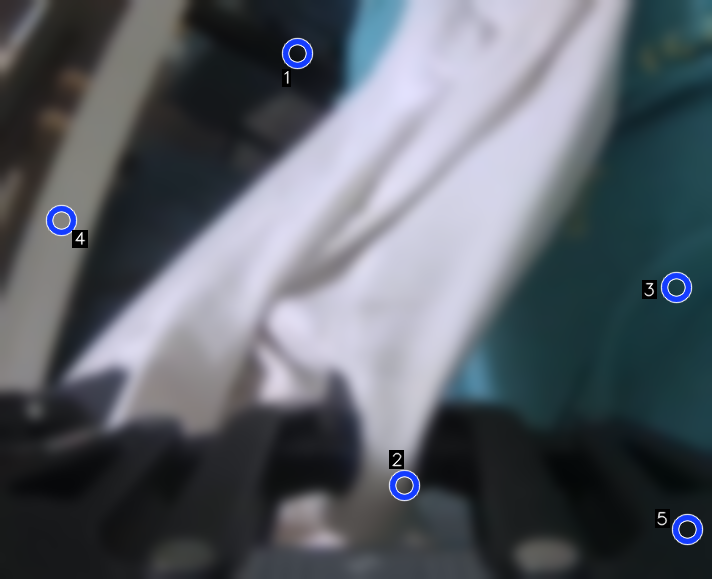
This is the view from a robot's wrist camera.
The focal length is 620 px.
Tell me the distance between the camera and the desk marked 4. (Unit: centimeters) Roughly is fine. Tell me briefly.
I'd estimate 78 centimeters.
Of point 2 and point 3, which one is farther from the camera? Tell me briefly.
Point 3.
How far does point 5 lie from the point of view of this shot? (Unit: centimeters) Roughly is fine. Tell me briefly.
Maybe 6 centimeters.
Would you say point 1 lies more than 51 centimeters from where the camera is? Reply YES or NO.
YES
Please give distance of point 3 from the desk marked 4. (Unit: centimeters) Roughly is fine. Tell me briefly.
It's about 77 centimeters.
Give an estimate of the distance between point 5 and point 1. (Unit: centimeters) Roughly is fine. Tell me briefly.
About 112 centimeters, straight-line.
